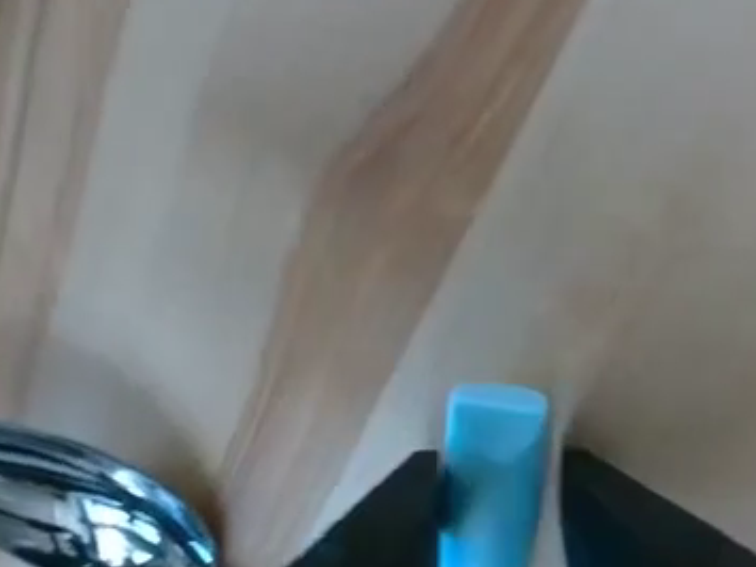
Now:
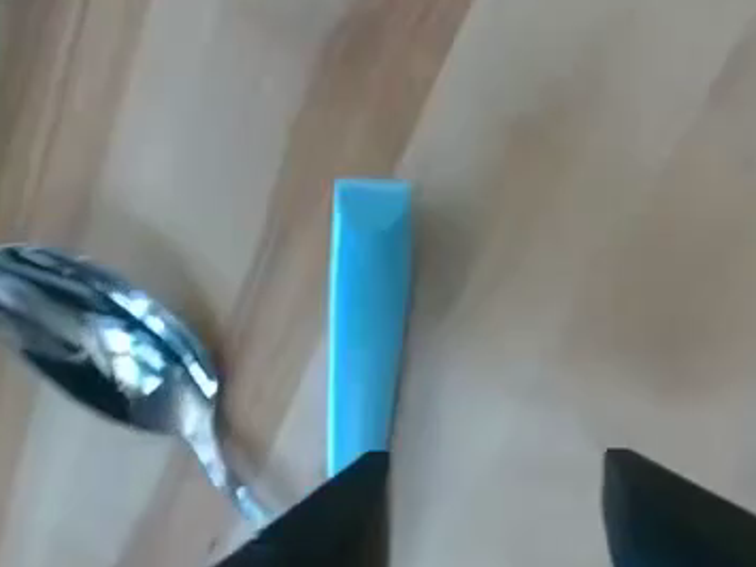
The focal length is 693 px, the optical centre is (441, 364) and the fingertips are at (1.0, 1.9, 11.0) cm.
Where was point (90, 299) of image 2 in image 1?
[76, 479]
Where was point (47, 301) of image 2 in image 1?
[9, 483]
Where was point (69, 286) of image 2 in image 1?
[41, 465]
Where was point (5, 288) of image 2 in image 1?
out of view
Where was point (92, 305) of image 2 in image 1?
[78, 485]
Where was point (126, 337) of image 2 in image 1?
[118, 514]
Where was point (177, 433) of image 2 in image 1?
out of view
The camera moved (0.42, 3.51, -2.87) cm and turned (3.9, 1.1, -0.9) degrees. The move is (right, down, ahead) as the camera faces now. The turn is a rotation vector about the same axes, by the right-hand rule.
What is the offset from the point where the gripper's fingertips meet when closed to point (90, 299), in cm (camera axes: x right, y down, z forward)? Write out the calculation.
Same point in image 1: (76, 479)
Lens distortion: small
With the camera's turn undone = (76, 479) rotated by (-3.9, -1.1, 0.9) degrees = (52, 524)
Disparity in y = 524 − 299 = 225 px
Pixels from centre = 524 − 364 = 160 px
Depth = (focal length × move down − pixels from centre × move ahead) ÷ disparity = (693 × 3.51 − 160 × (-2.87)) ÷ 225 = (2432.43 − (-459.2)) ÷ 225 = 2891.63 ÷ 225 = 12.9 cm
Right of the camera = (x − centre x) × depth ÷ focal length = (90 − 441) × 12.9 ÷ 693 = -6.5 cm
Down from the camera = (y − centre y) × depth ÷ focal length = (299 − 364) × 12.9 ÷ 693 = -1.2 cm
From the fingertips = (right, down, depth) − fingertips = (-6.5, -1.2, 12.9) − (1.0, 1.9, 11.0) = (-7.5, -3.1, 1.9) cm
Would closing now pinch that exact spot? no
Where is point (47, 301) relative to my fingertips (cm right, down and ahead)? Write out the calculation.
Same point in image 1: (9, 483)
Lens distortion: small
With the camera's turn undone = (9, 483) rotated by (-3.9, -1.1, 0.9) degrees = (-18, 527)
Disparity in y = 527 − 301 = 226 px
Pixels from centre = 527 − 364 = 163 px
Depth = (focal length × move down − pixels from centre × move ahead) ÷ disparity = (693 × 3.51 − 163 × (-2.87)) ÷ 226 = (2432.43 − (-467.81)) ÷ 226 = 2900.24 ÷ 226 = 12.8 cm
Right of the camera = (x − centre x) × depth ÷ focal length = (47 − 441) × 12.8 ÷ 693 = -7.3 cm
Down from the camera = (y − centre y) × depth ÷ focal length = (301 − 364) × 12.8 ÷ 693 = -1.2 cm
From the fingertips = (right, down, depth) − fingertips = (-7.3, -1.2, 12.8) − (1.0, 1.9, 11.0) = (-8.3, -3.1, 1.8) cm
Would closing now pinch that exact spot? no
